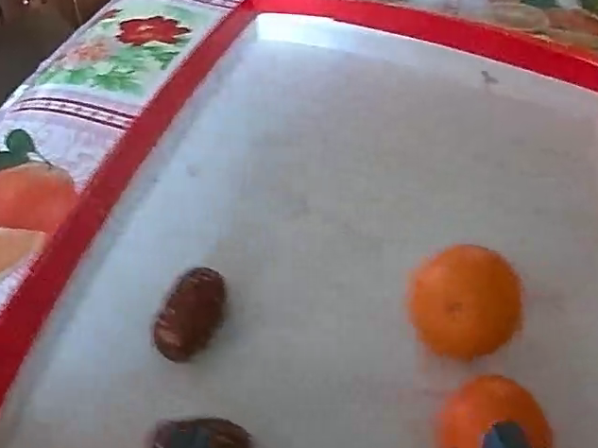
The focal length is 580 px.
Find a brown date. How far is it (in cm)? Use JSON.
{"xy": [192, 312], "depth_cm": 17.2}
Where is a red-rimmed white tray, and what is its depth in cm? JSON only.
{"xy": [323, 142], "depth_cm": 24.5}
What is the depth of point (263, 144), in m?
0.24
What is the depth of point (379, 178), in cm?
23.3
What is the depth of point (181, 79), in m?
0.23
